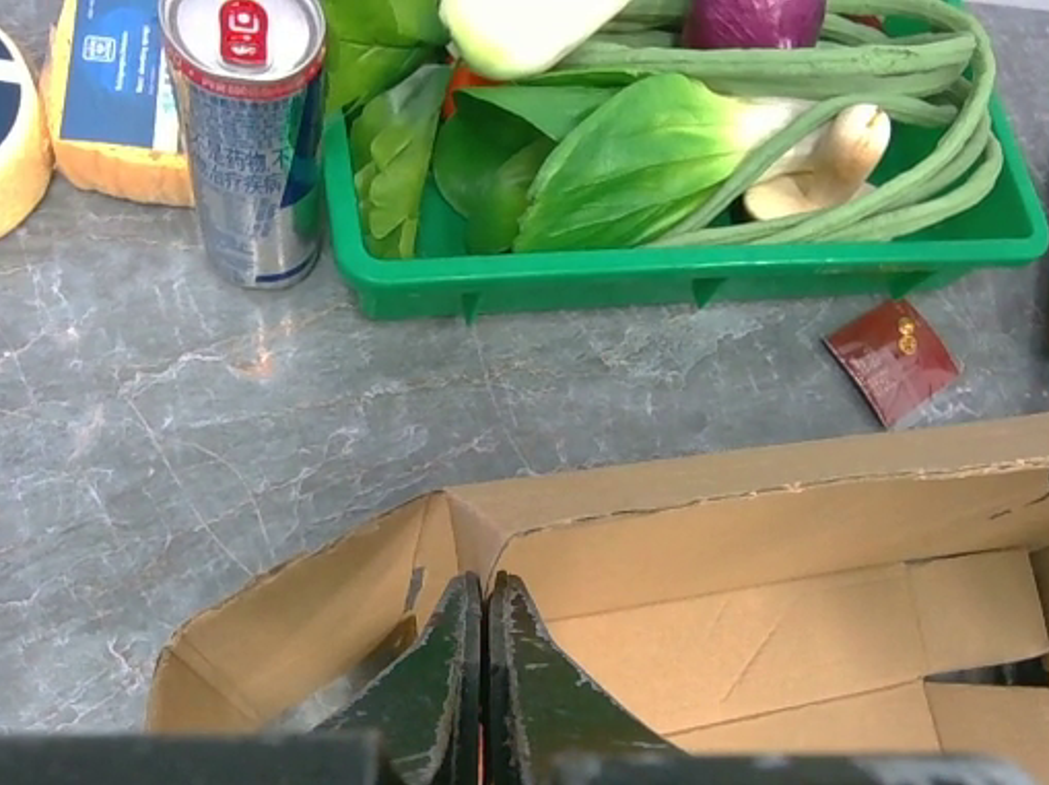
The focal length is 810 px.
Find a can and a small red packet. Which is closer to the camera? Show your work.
Can: at (246, 58), depth ≈ 25.7 cm
Small red packet: at (891, 353), depth ≈ 44.7 cm
Depths: 25.7 < 44.7
Closer: can
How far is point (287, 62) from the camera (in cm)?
26.3
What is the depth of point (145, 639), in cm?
32.7
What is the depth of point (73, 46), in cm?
35.3
